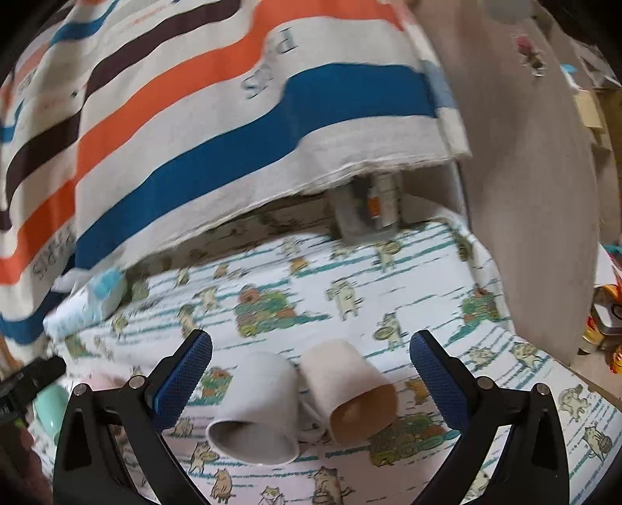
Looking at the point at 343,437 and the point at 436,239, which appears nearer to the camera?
the point at 343,437

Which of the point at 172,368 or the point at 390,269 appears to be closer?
the point at 172,368

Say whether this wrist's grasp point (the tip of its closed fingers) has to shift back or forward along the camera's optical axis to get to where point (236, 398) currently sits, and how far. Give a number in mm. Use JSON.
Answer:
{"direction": "forward", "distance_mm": 56}

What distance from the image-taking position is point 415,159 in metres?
0.204

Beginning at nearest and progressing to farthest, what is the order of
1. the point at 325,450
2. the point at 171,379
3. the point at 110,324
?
the point at 171,379, the point at 325,450, the point at 110,324

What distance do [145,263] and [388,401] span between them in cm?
46.6

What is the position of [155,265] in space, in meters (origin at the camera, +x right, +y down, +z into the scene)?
(-0.302, 0.007, 0.393)

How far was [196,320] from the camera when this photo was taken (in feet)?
0.874

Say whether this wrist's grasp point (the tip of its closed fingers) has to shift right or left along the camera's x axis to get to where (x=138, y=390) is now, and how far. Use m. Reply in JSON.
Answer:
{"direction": "left", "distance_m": 0.060}

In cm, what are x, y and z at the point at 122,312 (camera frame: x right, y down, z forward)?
(-28.9, 7.7, 27.4)

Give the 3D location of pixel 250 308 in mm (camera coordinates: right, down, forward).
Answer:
(-71, 55, 272)

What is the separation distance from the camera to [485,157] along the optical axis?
0.212 meters

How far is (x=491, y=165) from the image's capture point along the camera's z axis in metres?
0.209

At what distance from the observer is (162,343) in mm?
265

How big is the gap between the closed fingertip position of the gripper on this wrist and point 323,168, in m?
0.143

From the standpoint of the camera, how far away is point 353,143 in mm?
191

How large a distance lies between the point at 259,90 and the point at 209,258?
27.4 centimetres

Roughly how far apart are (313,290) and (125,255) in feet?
1.091

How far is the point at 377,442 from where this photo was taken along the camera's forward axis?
172 millimetres

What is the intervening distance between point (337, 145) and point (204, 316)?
0.241 metres

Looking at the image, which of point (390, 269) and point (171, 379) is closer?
point (171, 379)

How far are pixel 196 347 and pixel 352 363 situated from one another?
0.163 meters

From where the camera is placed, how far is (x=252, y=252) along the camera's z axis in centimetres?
35.8

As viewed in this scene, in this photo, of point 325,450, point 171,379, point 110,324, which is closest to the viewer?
point 171,379

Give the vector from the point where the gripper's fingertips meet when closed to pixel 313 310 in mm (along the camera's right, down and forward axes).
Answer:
(1, 20, 148)

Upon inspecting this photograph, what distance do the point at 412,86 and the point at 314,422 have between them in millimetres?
378

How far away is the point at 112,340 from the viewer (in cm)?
25.7
